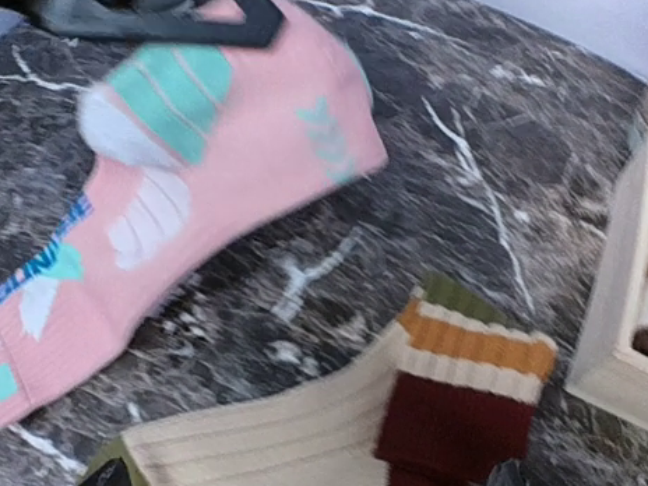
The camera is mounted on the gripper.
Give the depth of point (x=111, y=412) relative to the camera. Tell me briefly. Close to 8.4 in.
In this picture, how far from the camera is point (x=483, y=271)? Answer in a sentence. It's 10.0 in away.
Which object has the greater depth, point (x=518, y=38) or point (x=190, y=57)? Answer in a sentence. My answer is point (x=518, y=38).
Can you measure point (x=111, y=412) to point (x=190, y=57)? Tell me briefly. 6.8 in
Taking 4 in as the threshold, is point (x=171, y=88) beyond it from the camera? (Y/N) Y
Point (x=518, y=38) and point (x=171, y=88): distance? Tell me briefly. Approximately 13.2 in.
